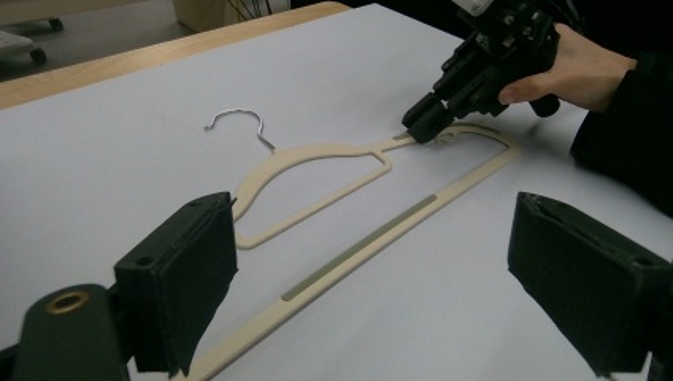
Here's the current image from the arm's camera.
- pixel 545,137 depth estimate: 14.3 in
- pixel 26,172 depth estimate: 10.3 in
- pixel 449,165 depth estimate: 12.5 in
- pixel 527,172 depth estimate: 12.6 in
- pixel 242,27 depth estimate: 20.9 in
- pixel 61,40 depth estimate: 63.9 in
